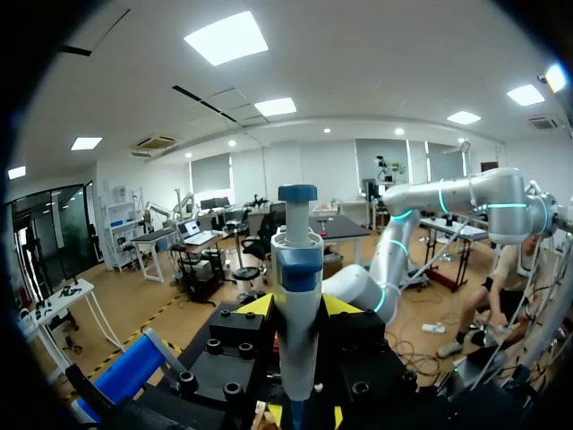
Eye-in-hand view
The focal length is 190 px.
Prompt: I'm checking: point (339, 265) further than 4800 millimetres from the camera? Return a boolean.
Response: false

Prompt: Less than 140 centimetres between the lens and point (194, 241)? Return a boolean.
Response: false

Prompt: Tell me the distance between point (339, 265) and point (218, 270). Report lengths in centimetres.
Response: Best guess: 182.2 centimetres.

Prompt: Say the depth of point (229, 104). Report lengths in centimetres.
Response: The depth is 231.9 centimetres.

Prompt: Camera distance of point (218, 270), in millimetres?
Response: Estimated at 2732 millimetres.

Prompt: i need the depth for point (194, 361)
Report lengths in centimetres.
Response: The camera is 44.3 centimetres from point (194, 361).

